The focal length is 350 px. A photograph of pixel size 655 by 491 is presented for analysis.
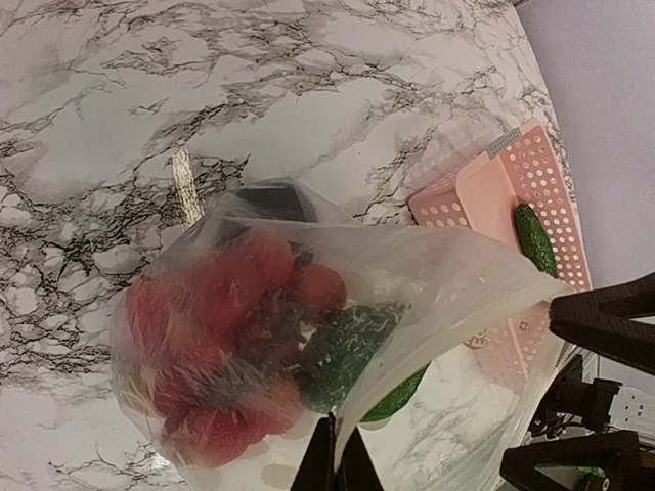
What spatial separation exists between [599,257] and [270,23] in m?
0.703

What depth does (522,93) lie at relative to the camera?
0.486m

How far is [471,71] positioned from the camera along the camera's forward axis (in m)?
0.424

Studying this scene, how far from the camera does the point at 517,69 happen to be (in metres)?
0.487

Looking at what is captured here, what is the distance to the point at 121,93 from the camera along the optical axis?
234mm

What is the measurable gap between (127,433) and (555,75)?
84.8 centimetres

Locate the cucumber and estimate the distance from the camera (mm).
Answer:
(535, 237), 417 mm

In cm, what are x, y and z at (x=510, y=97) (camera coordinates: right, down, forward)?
(28.2, -24.7, 46.6)

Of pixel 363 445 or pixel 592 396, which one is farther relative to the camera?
pixel 592 396

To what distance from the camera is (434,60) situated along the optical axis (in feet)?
1.283

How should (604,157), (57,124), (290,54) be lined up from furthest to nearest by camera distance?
(604,157) → (290,54) → (57,124)

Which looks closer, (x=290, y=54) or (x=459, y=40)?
(x=290, y=54)

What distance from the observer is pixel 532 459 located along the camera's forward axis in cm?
11.6

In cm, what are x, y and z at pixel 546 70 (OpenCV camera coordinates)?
(42.5, -36.6, 53.7)

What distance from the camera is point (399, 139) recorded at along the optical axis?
35.7cm

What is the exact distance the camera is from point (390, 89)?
35.5 cm

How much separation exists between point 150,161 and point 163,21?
0.142 meters

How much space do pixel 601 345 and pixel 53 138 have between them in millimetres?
354
